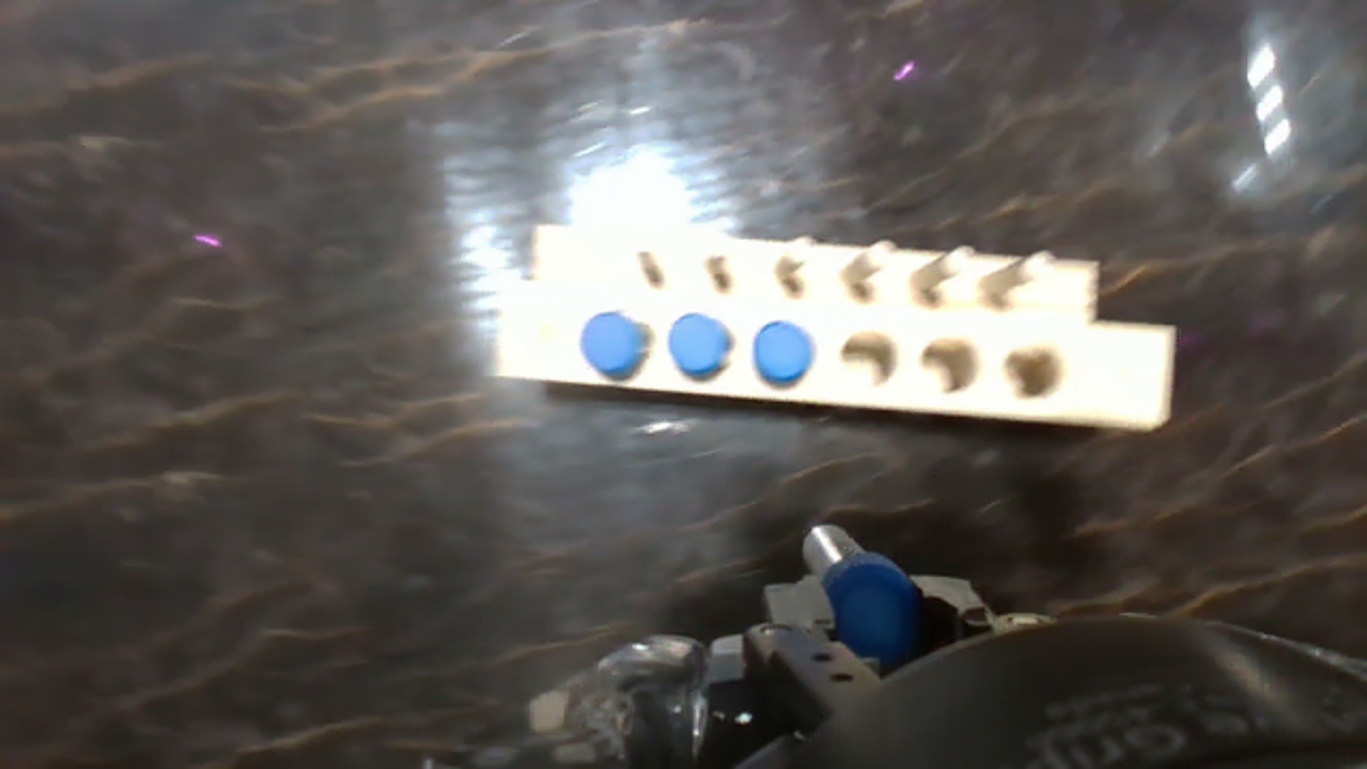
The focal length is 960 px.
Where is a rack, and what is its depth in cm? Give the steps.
Position in the image: (1111, 368)
Endpoints: (510, 296), (1172, 348)
Size in the image = √((1172 - 510)² + (348 - 296)²) = 664 px
Actual size ≈ 23.4 cm
Distance from the camera = focal length · actual size / size in the image = 960 · 23.4 / 664 = 33.8 cm
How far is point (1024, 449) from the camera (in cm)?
42.7
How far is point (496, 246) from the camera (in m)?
0.42
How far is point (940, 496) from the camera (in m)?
0.43
